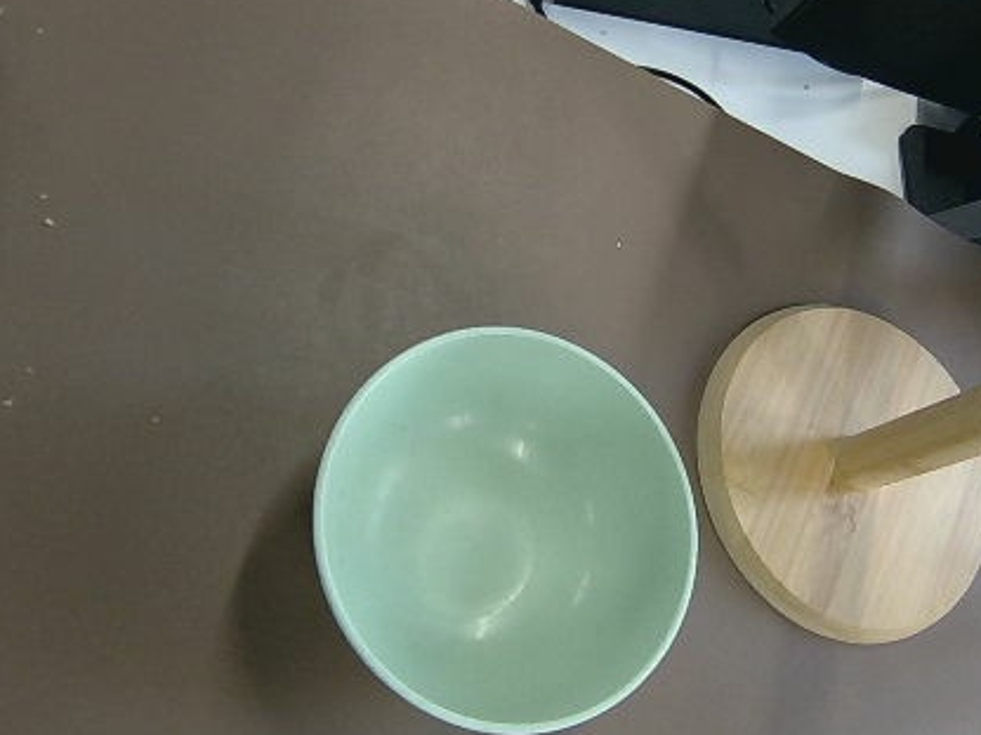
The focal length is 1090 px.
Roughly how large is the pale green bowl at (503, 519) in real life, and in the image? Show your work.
Actual size ≈ 13.2 cm
Edge pixels: (505, 328), (505, 731)
Apparent size = 731 − 328 = 403 px
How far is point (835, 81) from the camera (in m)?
0.72
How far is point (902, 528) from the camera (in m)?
0.47
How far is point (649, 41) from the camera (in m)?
0.67
